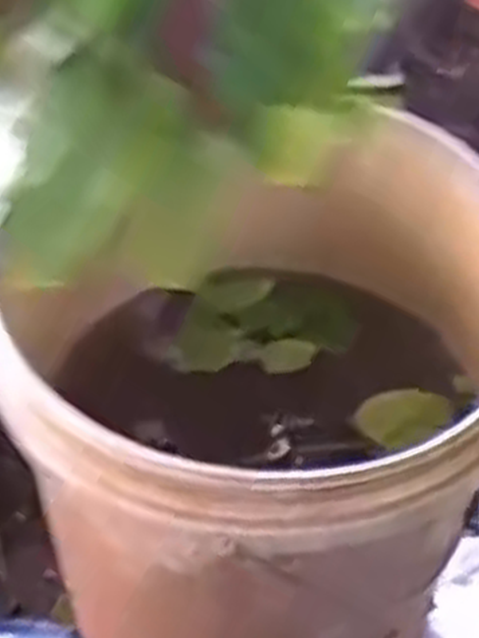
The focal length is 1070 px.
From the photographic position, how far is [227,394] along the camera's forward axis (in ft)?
2.335

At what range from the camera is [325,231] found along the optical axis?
0.721 metres

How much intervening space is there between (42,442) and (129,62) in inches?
8.78

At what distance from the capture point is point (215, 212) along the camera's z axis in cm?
47.0

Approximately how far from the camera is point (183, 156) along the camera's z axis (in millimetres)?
431

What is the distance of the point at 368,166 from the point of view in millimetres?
675

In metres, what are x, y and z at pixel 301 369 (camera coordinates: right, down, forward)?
(0.041, 0.033, 0.711)

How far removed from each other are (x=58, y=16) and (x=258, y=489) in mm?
235

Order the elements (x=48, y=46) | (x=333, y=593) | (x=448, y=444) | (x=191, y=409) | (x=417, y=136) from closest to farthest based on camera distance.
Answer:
(x=48, y=46) < (x=448, y=444) < (x=333, y=593) < (x=417, y=136) < (x=191, y=409)

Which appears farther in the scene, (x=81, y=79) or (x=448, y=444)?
(x=448, y=444)

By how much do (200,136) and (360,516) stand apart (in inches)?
7.72

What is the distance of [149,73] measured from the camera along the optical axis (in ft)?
1.279

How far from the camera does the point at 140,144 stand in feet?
1.361

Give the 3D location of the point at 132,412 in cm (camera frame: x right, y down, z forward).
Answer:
(-7.1, 6.2, 71.1)

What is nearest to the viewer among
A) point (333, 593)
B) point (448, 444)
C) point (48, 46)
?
point (48, 46)

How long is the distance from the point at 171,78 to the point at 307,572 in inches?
10.32

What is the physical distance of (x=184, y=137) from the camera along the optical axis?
1.401 feet

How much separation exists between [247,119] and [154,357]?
0.301 metres

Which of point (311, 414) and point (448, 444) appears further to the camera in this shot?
point (311, 414)

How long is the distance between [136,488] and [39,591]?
1.373 ft

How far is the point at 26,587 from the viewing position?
0.879 metres

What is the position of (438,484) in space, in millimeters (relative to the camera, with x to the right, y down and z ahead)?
(93, 78, 509)
